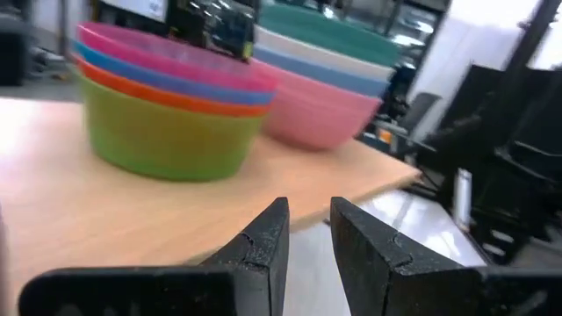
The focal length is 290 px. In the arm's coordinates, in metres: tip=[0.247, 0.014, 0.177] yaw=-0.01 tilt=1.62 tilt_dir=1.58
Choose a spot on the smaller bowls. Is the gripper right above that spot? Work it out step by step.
Smaller bowls: pixel (168, 101)
Going straight down, the gripper lands at: (279, 291)
Error right in the picture ≈ -0.075 m
Error up in the picture ≈ 0.042 m
Picture right, in the arm's axes = (cos(yaw), sin(yaw)) = (cos(-0.01), sin(-0.01)) = (1.000, -0.010)
Picture up, in the arm's axes = (-sin(yaw), cos(yaw)) = (0.010, 1.000)
Move = error right · picture right + error up · picture up = -0.075 · (1.000, -0.010) + 0.042 · (0.010, 1.000) = (-0.075, 0.043) m
New position = tip + move = (0.247, 0.014) + (-0.075, 0.043) = (0.172, 0.057) m
Distance to move = √((-0.075)² + 0.043²) = 0.086 m
Lined up (within 0.02 m)? 0.086 ≥ 0.02, so no
